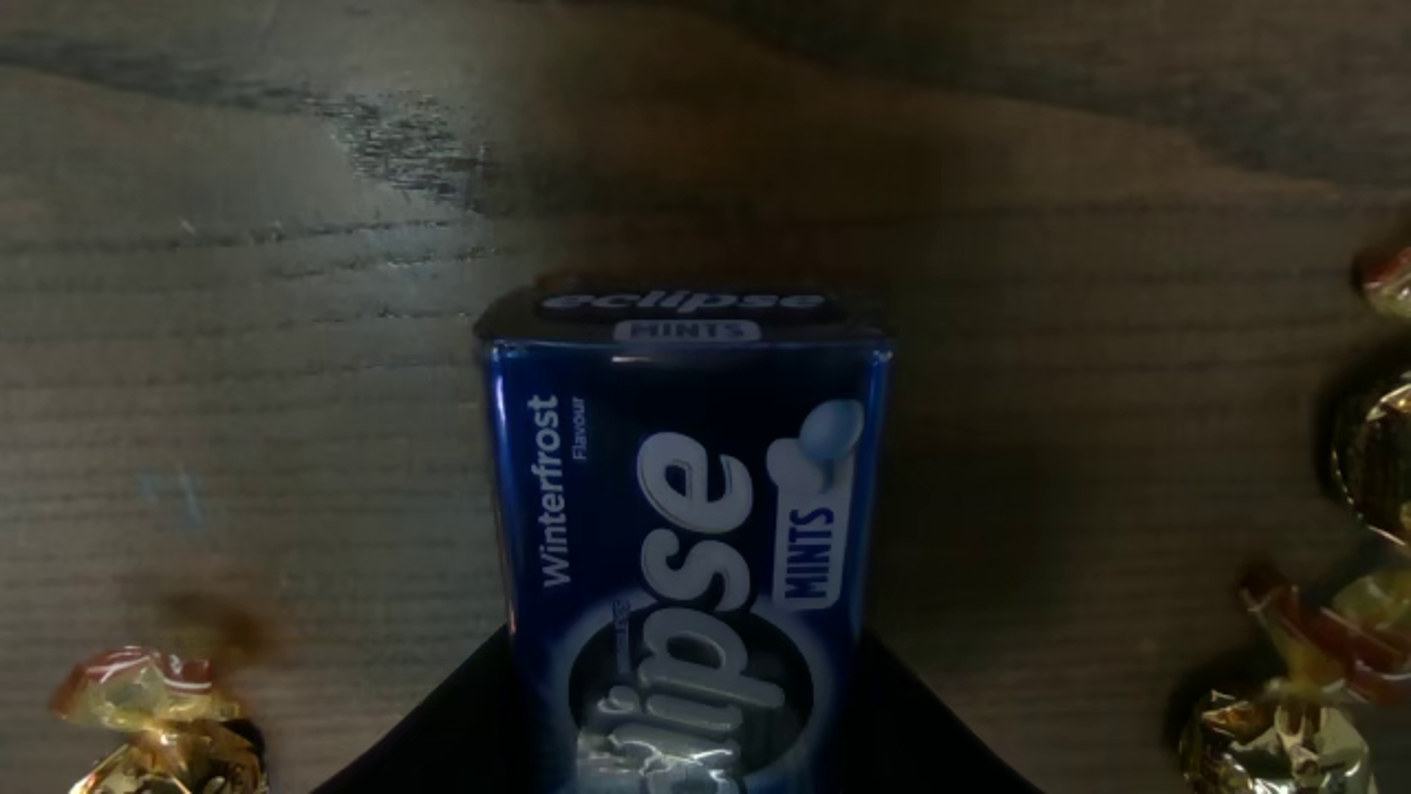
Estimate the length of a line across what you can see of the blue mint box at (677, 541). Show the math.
Actual size ≈ 3.5 cm
Edges: (501, 541), (867, 541)
Size in pixels = 867 − 501 = 366 px
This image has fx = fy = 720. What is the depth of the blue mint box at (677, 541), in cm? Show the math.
Depth = focal length × actual size / size in pixels = 720 × 3.5 / 366 = 6.9 cm
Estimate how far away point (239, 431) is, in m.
0.09
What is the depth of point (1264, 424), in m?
0.10
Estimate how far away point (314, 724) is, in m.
0.11
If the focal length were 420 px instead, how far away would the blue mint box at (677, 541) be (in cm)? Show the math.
Depth = focal length × actual size / size in pixels = 420 × 3.5 / 366 = 4.0 cm
